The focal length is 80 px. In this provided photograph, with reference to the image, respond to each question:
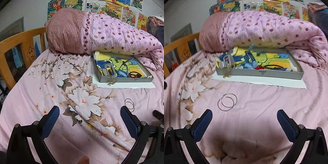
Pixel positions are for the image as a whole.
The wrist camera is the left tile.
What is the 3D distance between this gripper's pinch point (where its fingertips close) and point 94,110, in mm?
105

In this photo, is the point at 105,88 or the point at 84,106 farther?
the point at 105,88

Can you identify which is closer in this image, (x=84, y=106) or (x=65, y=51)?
(x=84, y=106)

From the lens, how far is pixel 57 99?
0.780ft

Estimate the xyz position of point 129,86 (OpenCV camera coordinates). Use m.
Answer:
(0.211, 0.017, 0.301)

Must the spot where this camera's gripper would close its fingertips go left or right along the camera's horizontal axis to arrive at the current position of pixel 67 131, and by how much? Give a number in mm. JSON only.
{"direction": "left", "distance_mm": 51}

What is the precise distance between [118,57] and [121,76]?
20.8 cm

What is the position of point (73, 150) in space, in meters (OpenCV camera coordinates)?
(-0.023, 0.155, 0.125)

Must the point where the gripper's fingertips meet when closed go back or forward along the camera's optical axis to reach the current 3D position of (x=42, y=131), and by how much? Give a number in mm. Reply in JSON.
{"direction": "back", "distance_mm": 69}

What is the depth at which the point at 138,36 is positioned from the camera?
341mm

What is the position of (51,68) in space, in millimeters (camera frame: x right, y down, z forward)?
(-140, -61, 334)

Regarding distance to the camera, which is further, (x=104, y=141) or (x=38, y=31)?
(x=38, y=31)

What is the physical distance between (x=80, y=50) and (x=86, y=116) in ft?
1.27

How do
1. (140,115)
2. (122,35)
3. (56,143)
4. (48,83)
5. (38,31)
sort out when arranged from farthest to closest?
(38,31)
(122,35)
(48,83)
(140,115)
(56,143)

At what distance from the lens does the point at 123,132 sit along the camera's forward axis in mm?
159

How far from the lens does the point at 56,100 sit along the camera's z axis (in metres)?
0.24

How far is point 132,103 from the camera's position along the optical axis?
0.761ft

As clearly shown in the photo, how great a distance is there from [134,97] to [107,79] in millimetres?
136

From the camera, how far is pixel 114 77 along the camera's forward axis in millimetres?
295

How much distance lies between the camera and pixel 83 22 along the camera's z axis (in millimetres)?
377

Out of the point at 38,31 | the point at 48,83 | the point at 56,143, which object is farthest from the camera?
the point at 38,31

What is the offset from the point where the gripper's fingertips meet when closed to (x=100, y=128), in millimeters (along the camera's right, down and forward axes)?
(31, 74, 31)

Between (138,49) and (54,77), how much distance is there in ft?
1.68

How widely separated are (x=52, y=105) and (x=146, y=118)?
1.058 ft

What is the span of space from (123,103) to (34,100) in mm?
308

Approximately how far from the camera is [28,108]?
7.52 inches

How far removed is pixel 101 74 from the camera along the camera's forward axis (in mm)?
299
